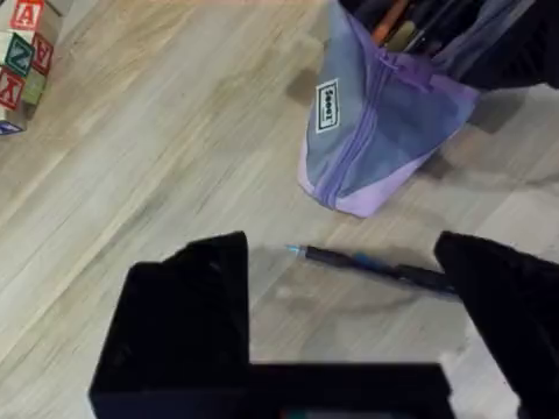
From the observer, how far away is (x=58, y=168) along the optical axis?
393mm

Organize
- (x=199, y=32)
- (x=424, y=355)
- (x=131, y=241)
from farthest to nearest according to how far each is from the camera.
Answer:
(x=199, y=32) → (x=131, y=241) → (x=424, y=355)

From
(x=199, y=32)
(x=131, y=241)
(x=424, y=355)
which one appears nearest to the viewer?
(x=424, y=355)

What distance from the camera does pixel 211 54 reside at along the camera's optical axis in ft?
1.304

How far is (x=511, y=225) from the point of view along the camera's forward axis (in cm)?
34.9

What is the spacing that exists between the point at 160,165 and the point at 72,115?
107 millimetres

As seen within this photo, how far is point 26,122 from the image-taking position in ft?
1.323

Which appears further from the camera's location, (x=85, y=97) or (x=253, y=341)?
(x=85, y=97)

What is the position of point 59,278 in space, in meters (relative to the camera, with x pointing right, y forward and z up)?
(-0.202, 0.375, -0.064)

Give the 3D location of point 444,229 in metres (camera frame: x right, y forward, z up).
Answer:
(0.132, 0.353, -0.016)

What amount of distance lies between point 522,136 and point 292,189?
0.618 feet

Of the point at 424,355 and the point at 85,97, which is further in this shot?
the point at 85,97

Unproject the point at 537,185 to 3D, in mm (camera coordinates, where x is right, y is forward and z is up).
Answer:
(202, 352, 19)

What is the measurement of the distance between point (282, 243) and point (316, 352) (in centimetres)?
9.2

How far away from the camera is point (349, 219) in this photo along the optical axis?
14.20 inches

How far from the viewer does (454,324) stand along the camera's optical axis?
0.341 metres

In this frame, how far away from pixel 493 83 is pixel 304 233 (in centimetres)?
17.2

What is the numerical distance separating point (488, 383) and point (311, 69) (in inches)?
11.52

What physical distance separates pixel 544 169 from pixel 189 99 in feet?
0.998

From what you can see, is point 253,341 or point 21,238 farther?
point 21,238

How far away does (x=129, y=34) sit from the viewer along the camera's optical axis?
409 millimetres

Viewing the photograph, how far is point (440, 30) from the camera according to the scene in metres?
0.344

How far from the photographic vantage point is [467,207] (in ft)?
1.161
